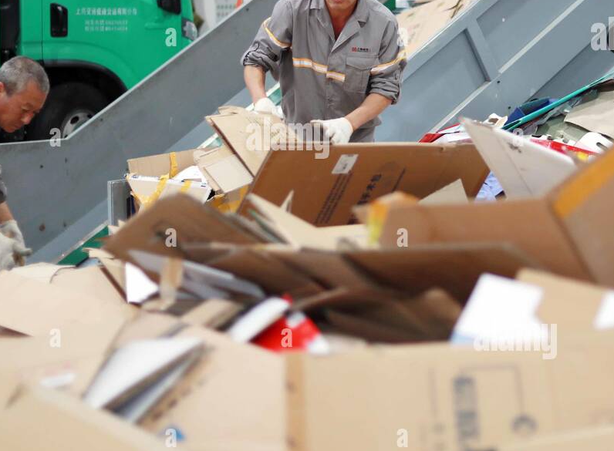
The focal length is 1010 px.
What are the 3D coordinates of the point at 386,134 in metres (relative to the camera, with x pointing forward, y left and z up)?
(4.44, -0.35, 0.40)

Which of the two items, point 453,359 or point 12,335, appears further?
point 12,335

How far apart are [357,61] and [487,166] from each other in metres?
1.09

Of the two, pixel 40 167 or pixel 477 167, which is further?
pixel 40 167

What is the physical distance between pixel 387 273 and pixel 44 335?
2.69 feet

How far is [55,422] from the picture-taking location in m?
1.46

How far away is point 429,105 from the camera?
177 inches

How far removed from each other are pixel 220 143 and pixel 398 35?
45.6 inches

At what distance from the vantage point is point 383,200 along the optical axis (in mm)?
1759

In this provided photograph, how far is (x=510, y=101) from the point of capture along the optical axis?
15.2 feet

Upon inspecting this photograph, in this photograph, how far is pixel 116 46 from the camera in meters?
6.96

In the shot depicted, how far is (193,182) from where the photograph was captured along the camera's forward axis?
3.73m

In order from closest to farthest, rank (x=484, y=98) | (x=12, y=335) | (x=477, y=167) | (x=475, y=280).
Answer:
(x=475, y=280), (x=12, y=335), (x=477, y=167), (x=484, y=98)

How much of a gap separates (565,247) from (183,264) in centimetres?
69

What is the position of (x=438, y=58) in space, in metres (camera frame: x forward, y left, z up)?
(4.46, -0.59, 0.74)

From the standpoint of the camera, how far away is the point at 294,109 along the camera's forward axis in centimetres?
394

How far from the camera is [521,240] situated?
1.69 metres

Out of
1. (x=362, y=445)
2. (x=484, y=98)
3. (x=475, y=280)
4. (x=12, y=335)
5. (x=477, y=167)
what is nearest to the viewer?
(x=362, y=445)

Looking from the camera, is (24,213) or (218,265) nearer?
(218,265)

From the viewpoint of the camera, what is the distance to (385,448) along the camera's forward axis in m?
1.43

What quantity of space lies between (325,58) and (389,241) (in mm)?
2145

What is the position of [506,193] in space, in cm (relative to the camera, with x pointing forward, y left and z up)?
(259, -51, 8)

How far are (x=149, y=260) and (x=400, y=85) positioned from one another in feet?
7.60
